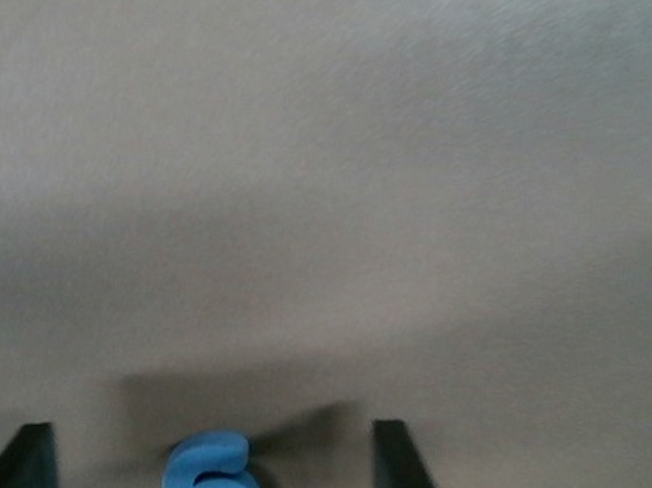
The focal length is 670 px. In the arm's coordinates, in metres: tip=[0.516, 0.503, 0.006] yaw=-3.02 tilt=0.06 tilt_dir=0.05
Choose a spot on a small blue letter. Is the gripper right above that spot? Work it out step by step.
Small blue letter: at (210, 487)
Where the gripper would land: (216, 435)
Offset right in the picture ≈ -0.002 m
Offset up in the picture ≈ -0.013 m
Picture right, in the arm's axes = (cos(yaw), sin(yaw)) = (cos(-3.02), sin(-3.02)) = (-0.993, -0.121)
Picture up, in the arm's axes = (-sin(yaw), cos(yaw)) = (0.121, -0.993)
Move = offset right × picture right + offset up × picture up = -0.002 × (-0.993, -0.121) + (-0.013) × (0.121, -0.993) = (0.000, 0.013) m
Target = tip + move = (0.516, 0.503) + (0.000, 0.013) = (0.516, 0.516) m
Length of the move = √(0.000² + 0.013²) = 0.013 m
Lined up (within 0.02 m)? 0.013 < 0.02, so yes
